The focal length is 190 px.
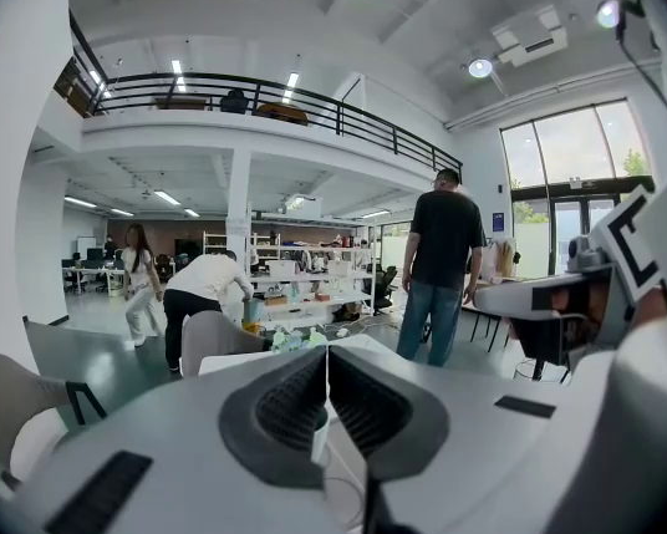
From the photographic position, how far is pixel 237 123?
1742mm

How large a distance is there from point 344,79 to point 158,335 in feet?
21.49

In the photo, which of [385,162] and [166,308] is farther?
[385,162]

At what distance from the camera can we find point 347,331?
260.3 cm

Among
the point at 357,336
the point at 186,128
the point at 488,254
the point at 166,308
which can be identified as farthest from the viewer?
the point at 488,254

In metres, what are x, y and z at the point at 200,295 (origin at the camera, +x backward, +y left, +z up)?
(-1.176, 0.954, -0.223)

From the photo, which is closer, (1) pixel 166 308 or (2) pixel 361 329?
(1) pixel 166 308

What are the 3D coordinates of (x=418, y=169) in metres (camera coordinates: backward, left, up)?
(-3.135, -1.643, 1.815)

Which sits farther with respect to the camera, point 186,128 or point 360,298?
point 360,298

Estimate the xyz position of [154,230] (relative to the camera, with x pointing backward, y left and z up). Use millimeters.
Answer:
(-4746, 6055, 1127)

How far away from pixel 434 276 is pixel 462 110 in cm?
595.9

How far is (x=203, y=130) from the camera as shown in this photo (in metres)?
1.64

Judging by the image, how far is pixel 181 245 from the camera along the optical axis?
5109mm

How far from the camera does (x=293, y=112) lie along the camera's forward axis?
94.25 inches

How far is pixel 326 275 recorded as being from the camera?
2817mm

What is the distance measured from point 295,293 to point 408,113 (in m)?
4.71

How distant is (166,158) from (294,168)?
2.24 m

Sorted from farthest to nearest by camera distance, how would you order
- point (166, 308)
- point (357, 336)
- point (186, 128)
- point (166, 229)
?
point (166, 229)
point (186, 128)
point (166, 308)
point (357, 336)

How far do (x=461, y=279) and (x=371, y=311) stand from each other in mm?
2127

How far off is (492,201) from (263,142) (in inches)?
204.68

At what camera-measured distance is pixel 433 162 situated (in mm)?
3707

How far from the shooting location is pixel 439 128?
13.072 feet

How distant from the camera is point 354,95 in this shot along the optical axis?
3.24m
